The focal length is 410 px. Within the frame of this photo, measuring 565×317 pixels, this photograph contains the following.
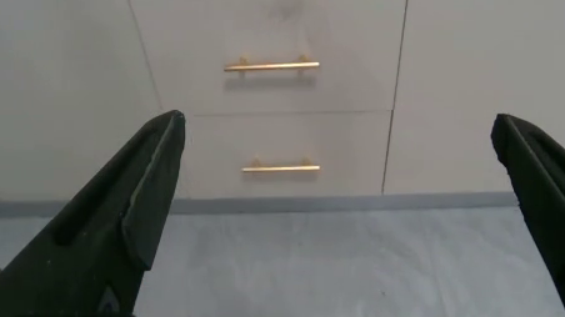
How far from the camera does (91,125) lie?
757mm

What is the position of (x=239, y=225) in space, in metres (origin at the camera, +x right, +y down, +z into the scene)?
(-0.095, 0.150, 0.936)

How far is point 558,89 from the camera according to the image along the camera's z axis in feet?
2.237

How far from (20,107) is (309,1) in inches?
21.25

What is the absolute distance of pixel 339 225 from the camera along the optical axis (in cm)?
90.7

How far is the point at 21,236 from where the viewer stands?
100.4 cm

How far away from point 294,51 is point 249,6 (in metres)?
0.097

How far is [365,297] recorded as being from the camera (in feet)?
2.600

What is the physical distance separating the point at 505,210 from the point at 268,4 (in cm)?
71.2

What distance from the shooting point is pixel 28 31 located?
2.063 feet

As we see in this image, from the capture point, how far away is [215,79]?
66.9cm

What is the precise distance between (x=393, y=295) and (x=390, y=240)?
122 mm

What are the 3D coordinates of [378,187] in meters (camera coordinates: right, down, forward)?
(0.200, 0.062, 0.847)

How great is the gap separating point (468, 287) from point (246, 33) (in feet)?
2.083

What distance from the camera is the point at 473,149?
77.8cm

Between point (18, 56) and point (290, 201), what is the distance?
22.44 inches

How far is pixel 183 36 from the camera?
0.620 meters

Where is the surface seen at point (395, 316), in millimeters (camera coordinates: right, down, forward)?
(211, 294, 761)
